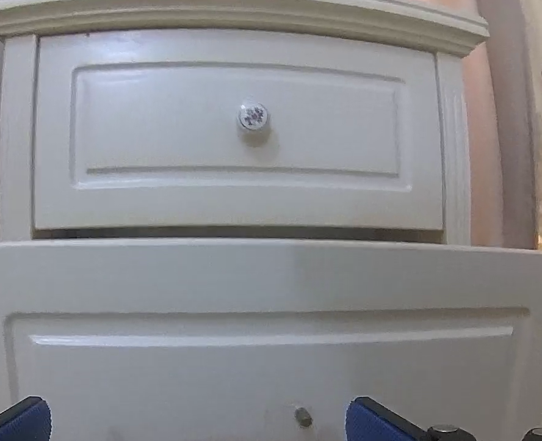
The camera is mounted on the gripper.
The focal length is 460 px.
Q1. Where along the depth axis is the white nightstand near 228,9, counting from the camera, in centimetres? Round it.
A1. 38 centimetres

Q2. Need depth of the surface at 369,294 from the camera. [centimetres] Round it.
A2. 24 centimetres

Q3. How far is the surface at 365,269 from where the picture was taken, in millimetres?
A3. 239 millimetres

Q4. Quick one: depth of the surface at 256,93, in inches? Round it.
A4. 16 inches

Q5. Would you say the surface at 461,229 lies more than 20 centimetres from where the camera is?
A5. Yes

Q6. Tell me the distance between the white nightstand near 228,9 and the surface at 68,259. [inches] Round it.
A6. 11 inches

